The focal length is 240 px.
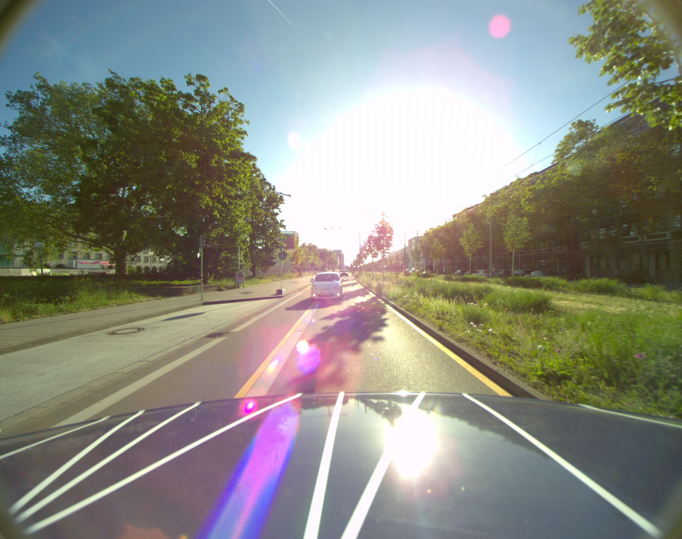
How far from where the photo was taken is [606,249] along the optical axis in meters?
26.5

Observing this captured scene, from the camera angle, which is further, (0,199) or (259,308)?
(0,199)

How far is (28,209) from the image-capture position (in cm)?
2159

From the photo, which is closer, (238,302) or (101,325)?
(101,325)

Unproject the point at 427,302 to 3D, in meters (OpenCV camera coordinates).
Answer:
(3.41, 1.20, 9.59)

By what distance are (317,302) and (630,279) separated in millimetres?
33929

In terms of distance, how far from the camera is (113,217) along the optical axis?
2225 centimetres

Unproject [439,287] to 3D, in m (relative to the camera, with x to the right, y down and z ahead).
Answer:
(4.69, 0.76, 11.65)

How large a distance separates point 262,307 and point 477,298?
9528 mm

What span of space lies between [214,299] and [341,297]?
7028 mm

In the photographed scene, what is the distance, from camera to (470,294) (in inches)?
383

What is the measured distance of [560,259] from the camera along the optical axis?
43.5 meters

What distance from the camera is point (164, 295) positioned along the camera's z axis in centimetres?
1306

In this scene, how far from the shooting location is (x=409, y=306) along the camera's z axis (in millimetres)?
8698

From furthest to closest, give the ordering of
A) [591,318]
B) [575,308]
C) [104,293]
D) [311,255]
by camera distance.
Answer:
[311,255], [104,293], [575,308], [591,318]

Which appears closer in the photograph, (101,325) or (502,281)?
(101,325)

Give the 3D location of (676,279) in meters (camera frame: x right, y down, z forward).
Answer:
(36.49, 0.84, 26.13)

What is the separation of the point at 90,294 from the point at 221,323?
19.7ft

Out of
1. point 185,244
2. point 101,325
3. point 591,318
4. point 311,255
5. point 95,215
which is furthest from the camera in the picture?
point 311,255

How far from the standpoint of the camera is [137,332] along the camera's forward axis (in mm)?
6897

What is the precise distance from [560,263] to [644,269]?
48.5 feet

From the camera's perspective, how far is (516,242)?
20.2m

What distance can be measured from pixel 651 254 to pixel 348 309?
40456 millimetres
